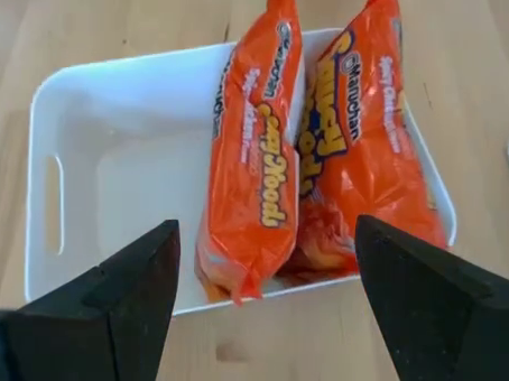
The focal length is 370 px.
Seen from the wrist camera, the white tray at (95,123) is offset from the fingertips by 10.5 centimetres to the left.
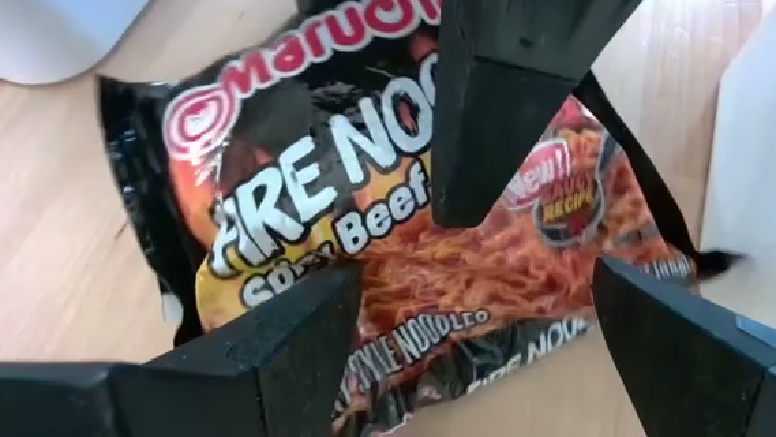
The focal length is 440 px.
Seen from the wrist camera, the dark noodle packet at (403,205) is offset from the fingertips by 1.7 centimetres to the left.
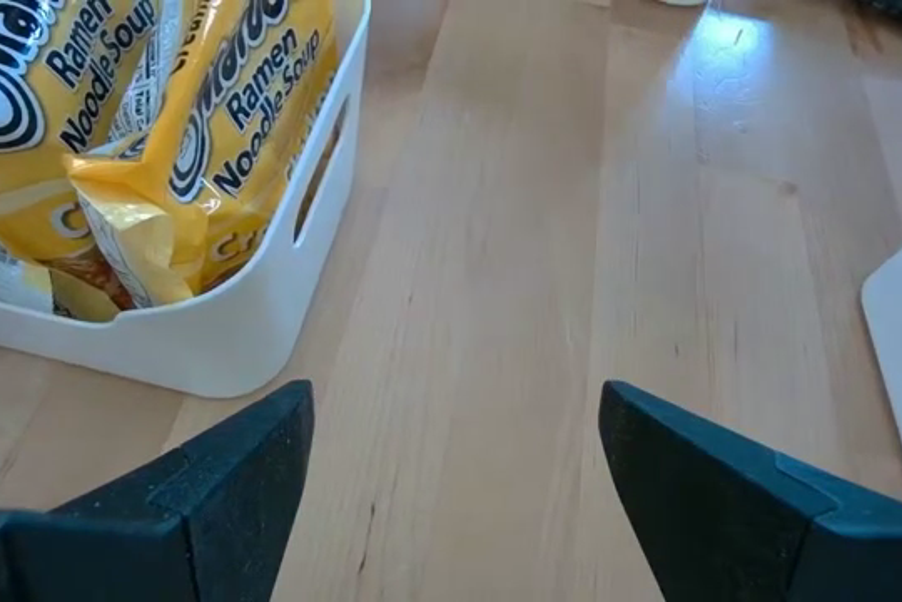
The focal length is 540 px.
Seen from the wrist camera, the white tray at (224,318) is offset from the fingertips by 5.7 centimetres to the left.
